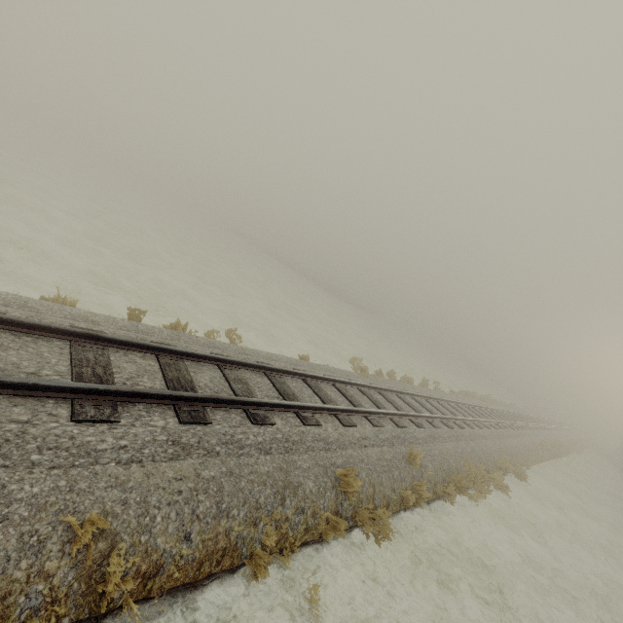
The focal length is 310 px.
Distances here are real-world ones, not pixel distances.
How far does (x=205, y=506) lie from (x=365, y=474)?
12.3 feet

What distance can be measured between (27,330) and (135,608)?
4.22 meters

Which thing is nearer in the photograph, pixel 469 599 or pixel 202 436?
pixel 202 436

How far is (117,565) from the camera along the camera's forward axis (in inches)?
120

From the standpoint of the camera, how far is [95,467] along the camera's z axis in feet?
12.2

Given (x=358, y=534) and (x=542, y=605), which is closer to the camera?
(x=358, y=534)

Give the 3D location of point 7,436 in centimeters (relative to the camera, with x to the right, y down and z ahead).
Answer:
(-329, 135, 337)

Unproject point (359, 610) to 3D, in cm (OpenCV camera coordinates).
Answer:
(78, 482, 502)

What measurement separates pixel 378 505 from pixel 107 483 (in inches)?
206

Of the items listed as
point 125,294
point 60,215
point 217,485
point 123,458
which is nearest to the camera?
point 123,458

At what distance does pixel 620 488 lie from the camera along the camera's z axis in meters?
27.4

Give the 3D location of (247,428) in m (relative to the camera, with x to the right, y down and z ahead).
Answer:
(-1.16, 2.14, 5.69)

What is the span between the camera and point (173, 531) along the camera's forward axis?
3.67 m

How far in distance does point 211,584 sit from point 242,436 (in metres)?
1.99

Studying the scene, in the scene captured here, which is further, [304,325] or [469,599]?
[304,325]

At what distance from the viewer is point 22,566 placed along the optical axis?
108 inches

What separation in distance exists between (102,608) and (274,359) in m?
7.24

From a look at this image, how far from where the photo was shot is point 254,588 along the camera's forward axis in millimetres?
4273

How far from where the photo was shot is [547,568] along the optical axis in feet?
29.2

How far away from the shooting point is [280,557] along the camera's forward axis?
4.56 metres

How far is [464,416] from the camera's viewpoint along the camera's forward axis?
16266 millimetres

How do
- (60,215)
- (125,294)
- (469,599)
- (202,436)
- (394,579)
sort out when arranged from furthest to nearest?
(60,215) > (125,294) > (469,599) > (394,579) > (202,436)
